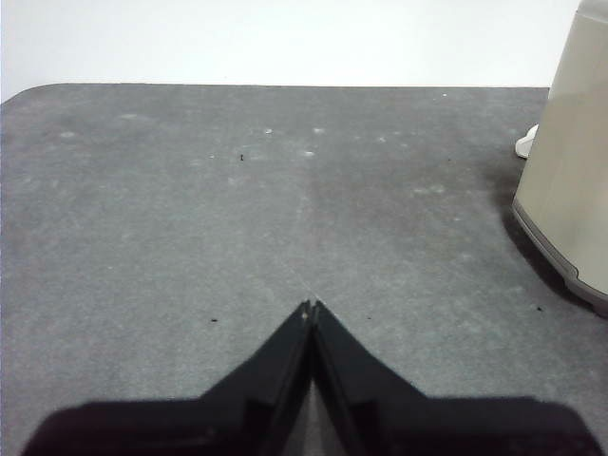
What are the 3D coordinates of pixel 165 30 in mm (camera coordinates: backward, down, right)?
(-655, -299, -219)

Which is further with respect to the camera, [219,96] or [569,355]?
[219,96]

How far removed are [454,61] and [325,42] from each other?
0.719ft

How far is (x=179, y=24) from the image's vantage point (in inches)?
25.64

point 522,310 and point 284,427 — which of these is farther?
point 522,310

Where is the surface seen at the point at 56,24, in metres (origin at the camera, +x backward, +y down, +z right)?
(-0.635, -0.301, -0.374)

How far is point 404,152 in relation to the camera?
19.88 inches

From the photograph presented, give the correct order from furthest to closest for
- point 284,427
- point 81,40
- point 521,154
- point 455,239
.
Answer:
point 81,40, point 521,154, point 455,239, point 284,427

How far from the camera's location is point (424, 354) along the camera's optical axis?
0.857ft

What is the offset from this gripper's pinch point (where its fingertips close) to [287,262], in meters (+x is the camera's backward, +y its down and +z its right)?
(-0.205, -0.004, -0.019)

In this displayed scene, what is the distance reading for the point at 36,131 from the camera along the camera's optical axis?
0.521 meters

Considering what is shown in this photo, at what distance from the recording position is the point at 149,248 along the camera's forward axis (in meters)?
0.338

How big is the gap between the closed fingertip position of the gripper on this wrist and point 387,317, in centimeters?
17.2

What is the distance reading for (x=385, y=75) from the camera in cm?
72.3

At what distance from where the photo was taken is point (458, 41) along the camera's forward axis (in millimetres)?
703

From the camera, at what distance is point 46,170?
0.439 metres

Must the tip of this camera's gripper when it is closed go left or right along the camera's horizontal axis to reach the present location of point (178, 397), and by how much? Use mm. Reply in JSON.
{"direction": "left", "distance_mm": 72}

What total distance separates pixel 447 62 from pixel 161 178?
20.68 inches

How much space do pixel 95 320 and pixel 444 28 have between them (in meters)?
0.660

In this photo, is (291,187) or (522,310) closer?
(522,310)

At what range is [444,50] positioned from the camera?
70.9cm

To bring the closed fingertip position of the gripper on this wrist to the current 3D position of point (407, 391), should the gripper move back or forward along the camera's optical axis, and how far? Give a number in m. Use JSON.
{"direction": "back", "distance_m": 0.042}

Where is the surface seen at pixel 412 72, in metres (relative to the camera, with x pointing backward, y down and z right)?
(-0.725, -0.261, 0.170)

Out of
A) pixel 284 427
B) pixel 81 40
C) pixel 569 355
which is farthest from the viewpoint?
pixel 81 40

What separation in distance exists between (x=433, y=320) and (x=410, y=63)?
551 millimetres

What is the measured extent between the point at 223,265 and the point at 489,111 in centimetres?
49.1

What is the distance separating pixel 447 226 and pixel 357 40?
17.02 inches
